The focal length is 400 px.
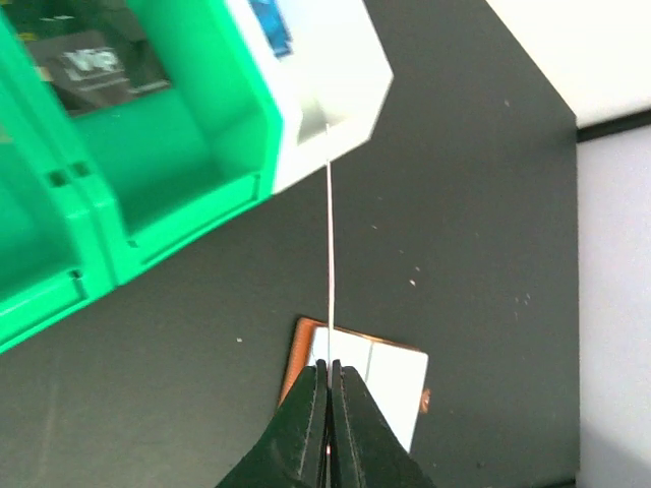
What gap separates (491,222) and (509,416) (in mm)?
267

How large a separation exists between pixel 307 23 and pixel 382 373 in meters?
0.313

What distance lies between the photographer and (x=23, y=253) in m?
0.213

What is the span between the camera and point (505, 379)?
21.33 inches

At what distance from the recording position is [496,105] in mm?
602

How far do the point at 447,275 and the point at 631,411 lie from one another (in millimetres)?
520

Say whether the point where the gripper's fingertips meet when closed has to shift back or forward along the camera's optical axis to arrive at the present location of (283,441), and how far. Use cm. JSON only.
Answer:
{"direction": "back", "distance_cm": 3.8}

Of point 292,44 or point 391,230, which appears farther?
point 391,230

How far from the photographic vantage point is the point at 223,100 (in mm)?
252

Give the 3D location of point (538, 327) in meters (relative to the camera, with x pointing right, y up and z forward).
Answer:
(0.334, -0.127, 0.622)

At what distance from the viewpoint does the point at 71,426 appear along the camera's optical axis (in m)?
0.224

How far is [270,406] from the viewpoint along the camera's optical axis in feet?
1.006

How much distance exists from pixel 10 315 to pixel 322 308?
0.222 m

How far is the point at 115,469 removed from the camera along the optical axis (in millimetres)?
236

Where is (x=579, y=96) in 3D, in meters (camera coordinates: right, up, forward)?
(0.510, 0.305, 0.795)

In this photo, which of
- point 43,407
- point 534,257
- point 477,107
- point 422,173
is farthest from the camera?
point 534,257

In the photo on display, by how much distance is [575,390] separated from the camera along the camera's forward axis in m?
0.698

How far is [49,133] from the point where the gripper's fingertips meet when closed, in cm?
15.3

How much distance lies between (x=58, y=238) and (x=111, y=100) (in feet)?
0.331

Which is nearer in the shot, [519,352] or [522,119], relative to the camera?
[519,352]

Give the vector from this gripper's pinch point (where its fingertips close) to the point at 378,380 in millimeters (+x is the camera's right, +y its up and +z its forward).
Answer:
(48, -91, 274)

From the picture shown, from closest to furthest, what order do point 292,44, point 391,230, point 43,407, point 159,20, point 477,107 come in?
point 43,407 → point 159,20 → point 292,44 → point 391,230 → point 477,107

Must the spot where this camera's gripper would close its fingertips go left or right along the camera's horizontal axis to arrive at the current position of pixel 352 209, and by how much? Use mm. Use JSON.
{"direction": "right", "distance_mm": 25}

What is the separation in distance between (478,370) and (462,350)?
0.046 m

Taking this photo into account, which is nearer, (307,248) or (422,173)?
(307,248)

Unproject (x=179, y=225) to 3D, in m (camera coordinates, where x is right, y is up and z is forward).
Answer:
(-0.086, 0.013, 0.234)

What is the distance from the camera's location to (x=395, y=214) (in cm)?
42.3
